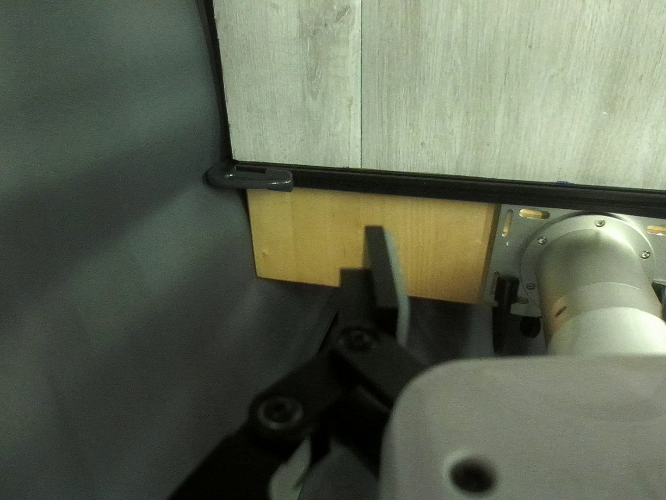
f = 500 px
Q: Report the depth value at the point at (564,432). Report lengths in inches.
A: 2.8 in
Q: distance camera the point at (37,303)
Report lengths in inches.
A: 14.0 in
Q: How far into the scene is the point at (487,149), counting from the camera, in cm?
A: 49.2 cm
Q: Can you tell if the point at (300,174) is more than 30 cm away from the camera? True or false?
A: true
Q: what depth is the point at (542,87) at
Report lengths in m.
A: 0.455 m
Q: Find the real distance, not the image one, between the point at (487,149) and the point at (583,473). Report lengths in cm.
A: 46.1 cm
